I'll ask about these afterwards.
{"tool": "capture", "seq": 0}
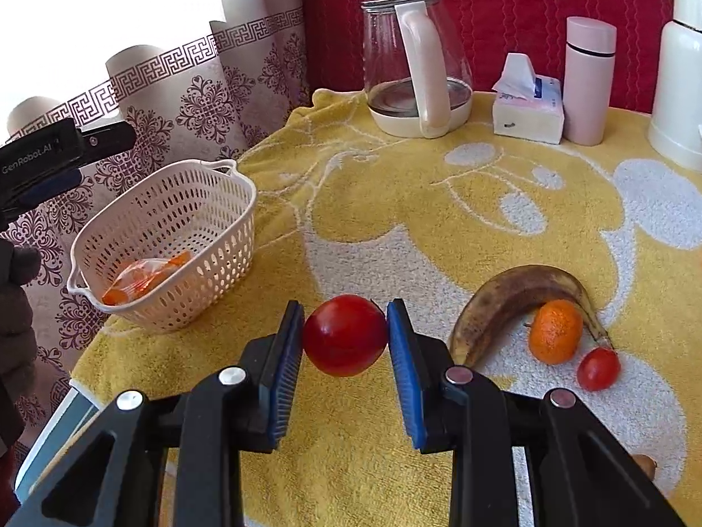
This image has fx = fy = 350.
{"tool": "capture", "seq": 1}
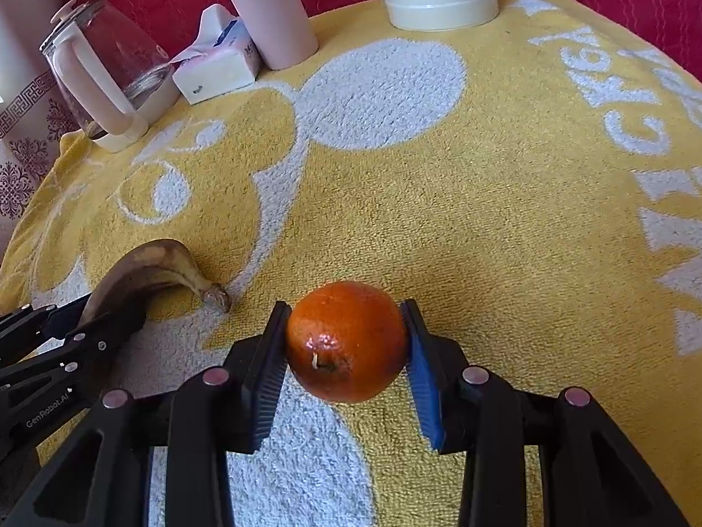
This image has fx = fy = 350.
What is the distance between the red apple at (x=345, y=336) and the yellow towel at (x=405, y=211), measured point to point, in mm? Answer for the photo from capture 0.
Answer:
229 millimetres.
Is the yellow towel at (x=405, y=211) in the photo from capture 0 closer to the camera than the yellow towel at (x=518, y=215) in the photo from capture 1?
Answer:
No.
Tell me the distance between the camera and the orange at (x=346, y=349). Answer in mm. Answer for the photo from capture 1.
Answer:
92 millimetres.
